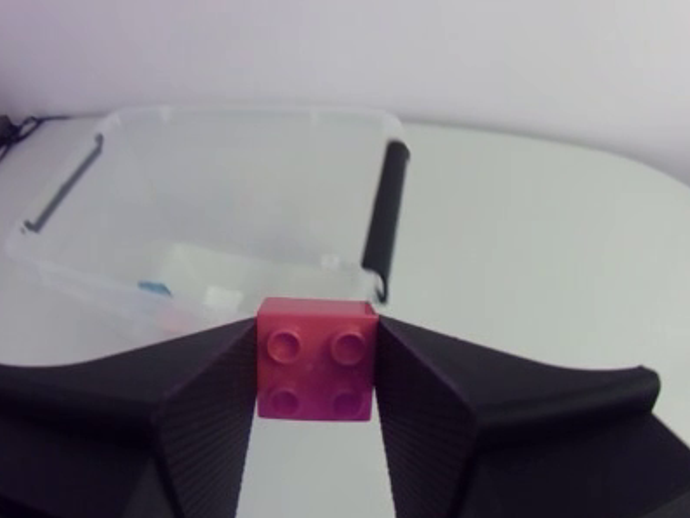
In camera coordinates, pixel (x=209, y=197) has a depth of 37.4 cm.
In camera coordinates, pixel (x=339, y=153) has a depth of 31.0 cm.
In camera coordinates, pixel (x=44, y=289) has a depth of 41.4 cm.
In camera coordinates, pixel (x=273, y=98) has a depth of 58.2 cm.
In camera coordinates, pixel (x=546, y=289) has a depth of 38.0 cm.
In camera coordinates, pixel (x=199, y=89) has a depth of 59.0 cm.
